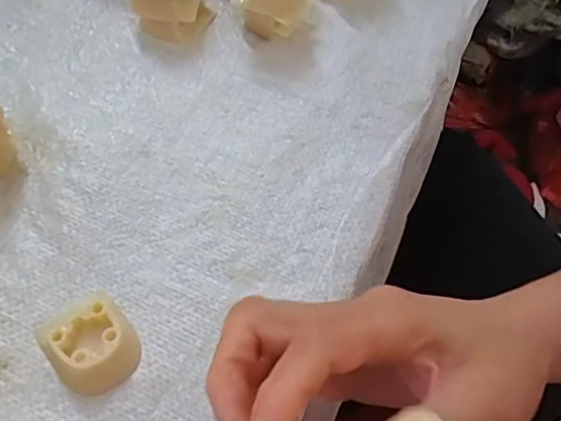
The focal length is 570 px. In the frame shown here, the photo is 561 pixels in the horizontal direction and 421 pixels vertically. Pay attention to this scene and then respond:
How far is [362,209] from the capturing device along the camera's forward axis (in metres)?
0.320

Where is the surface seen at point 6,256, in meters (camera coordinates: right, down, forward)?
(-0.142, 0.024, 0.293)

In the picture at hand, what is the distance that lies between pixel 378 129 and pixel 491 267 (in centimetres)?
79.4

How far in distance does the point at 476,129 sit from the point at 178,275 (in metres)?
1.094

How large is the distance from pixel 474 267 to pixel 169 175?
2.798 feet

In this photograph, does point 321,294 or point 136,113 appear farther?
point 136,113

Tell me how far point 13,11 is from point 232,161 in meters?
0.198

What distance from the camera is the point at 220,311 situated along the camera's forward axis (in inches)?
11.22

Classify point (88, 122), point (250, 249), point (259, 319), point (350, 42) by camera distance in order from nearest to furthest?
1. point (259, 319)
2. point (250, 249)
3. point (88, 122)
4. point (350, 42)

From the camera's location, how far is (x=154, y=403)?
0.260m

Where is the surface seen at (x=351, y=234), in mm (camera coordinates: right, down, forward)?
(39, 13, 311)

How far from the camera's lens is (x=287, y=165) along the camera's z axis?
0.335m

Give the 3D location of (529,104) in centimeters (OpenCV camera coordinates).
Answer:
(54.0, -23.0, 124.7)

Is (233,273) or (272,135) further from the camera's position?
(272,135)

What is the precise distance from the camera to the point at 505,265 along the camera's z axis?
3.467 ft

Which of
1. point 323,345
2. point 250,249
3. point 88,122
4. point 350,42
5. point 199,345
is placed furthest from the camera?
point 350,42

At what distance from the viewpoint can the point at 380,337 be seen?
7.21 inches

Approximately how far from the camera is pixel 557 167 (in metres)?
1.236

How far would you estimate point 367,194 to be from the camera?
0.325m

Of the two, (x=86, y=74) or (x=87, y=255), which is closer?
(x=87, y=255)

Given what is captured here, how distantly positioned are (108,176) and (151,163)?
1.01 inches

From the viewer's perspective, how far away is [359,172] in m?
0.333

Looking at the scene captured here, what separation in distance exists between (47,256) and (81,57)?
5.75 inches
